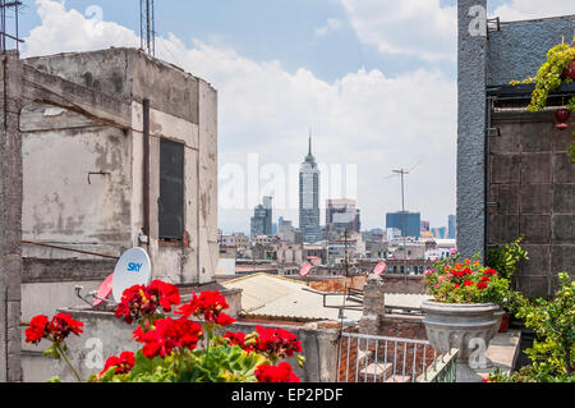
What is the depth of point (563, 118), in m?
8.85
